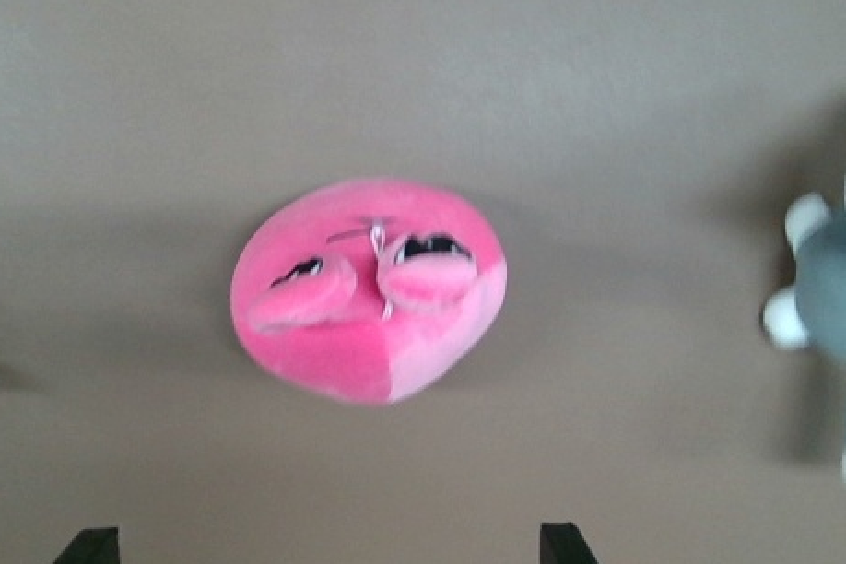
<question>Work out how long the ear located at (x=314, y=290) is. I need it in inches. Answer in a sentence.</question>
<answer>End to end, the ear located at (x=314, y=290) spans about 2.5 in.</answer>
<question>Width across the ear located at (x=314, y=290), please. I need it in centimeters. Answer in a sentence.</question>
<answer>For the ear located at (x=314, y=290), the width is 3.1 cm.</answer>
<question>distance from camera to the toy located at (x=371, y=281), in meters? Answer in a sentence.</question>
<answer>The camera is separated from the toy located at (x=371, y=281) by 0.409 m.</answer>
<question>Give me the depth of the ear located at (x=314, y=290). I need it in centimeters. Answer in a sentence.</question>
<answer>The range from the camera to the ear located at (x=314, y=290) is 37.5 cm.</answer>
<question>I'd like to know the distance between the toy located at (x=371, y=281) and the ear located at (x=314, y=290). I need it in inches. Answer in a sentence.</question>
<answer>The ear located at (x=314, y=290) lies at a distance from the toy located at (x=371, y=281) of about 1.8 in.</answer>
